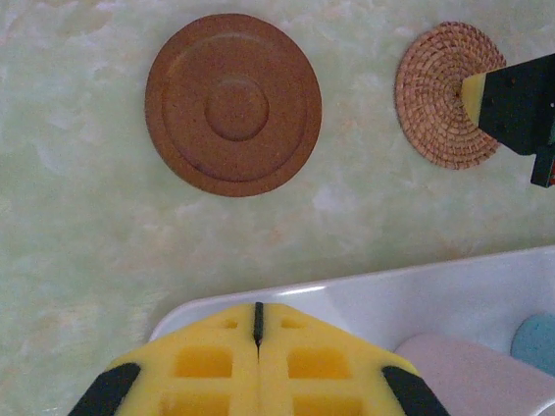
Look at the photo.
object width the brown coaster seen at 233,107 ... 4.3 inches
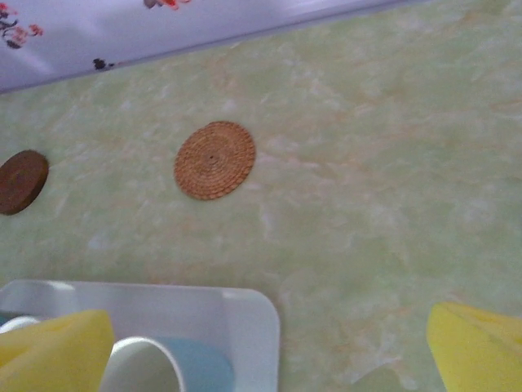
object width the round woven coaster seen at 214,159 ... 4.2 inches
